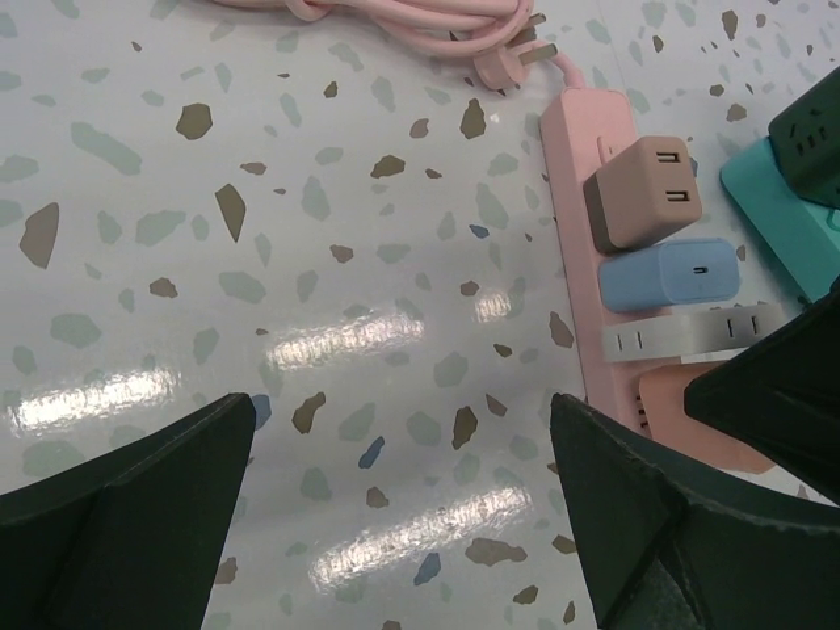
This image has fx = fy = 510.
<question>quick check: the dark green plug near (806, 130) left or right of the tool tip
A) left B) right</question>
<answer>B</answer>
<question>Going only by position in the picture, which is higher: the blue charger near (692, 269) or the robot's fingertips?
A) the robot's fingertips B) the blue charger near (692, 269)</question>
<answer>B</answer>
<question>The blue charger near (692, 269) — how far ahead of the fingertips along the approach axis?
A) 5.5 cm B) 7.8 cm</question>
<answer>B</answer>
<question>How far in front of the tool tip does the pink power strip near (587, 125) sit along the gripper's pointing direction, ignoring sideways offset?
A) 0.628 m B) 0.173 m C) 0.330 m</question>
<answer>B</answer>
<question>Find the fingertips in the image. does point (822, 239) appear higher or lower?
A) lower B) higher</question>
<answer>B</answer>
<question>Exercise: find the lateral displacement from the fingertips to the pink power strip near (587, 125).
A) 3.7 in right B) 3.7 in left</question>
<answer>A</answer>
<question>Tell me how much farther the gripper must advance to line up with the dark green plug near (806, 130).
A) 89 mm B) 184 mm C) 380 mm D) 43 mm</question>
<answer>B</answer>
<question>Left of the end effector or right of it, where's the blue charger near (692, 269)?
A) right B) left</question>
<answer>A</answer>
